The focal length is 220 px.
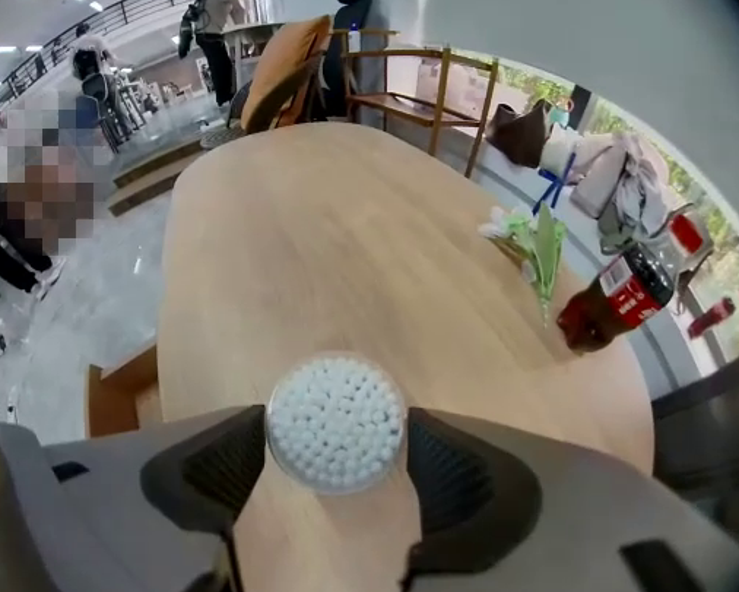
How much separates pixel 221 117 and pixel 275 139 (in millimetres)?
1940

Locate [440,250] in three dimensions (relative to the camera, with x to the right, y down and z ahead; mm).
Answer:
(84, -53, 257)

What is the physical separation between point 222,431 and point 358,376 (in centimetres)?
5.8

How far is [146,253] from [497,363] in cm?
141.2

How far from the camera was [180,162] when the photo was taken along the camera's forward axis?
1175mm

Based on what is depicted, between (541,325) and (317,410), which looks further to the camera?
(541,325)

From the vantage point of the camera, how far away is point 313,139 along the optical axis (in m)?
0.448

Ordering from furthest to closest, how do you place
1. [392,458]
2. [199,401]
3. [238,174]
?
[238,174] > [199,401] > [392,458]

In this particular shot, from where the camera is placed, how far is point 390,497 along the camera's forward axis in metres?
0.122

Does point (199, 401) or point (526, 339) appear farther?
point (526, 339)

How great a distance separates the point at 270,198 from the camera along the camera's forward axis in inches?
11.59

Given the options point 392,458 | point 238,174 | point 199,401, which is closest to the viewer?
point 392,458

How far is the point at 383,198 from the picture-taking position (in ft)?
1.017

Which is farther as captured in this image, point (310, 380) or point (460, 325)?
point (460, 325)

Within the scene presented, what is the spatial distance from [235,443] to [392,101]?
1.326 meters

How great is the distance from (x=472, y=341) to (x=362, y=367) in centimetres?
14.1

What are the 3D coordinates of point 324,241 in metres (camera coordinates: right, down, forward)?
(-0.051, -0.063, 0.248)

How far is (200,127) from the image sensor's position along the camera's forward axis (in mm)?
1324

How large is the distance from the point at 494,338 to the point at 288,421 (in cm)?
19.4

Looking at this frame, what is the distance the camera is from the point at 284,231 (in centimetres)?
25.3

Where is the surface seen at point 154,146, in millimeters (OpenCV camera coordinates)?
(-1795, -1333, 1148)

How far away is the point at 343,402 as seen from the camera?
0.087 metres

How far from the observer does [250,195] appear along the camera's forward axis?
29.8cm
